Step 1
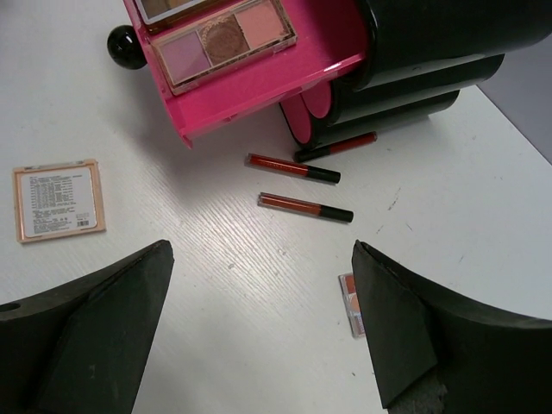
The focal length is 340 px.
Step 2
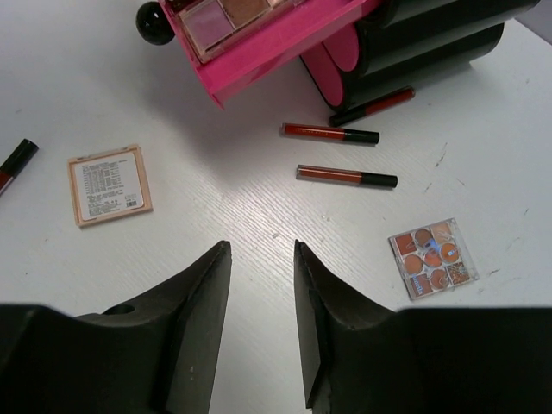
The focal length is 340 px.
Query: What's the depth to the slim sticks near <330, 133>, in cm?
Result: 35.7 cm
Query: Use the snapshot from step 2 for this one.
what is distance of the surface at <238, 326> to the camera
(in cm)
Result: 31.2 cm
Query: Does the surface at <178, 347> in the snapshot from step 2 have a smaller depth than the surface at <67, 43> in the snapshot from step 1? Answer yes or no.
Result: yes
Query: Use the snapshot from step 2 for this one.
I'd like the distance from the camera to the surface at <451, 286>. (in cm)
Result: 33.2 cm
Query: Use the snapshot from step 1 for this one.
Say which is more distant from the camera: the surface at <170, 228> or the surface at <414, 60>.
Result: the surface at <170, 228>
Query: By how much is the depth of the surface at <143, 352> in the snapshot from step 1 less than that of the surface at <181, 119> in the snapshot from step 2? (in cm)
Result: 24.1 cm
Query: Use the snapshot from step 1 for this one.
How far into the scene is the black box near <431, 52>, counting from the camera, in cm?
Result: 23.7 cm
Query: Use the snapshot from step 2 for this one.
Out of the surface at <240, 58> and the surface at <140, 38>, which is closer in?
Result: the surface at <240, 58>
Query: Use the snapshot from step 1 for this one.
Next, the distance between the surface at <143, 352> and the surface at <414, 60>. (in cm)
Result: 24.2 cm
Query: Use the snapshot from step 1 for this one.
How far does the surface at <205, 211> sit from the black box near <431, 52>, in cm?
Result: 23.9 cm
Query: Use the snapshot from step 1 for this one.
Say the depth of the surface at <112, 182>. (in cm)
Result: 32.9 cm
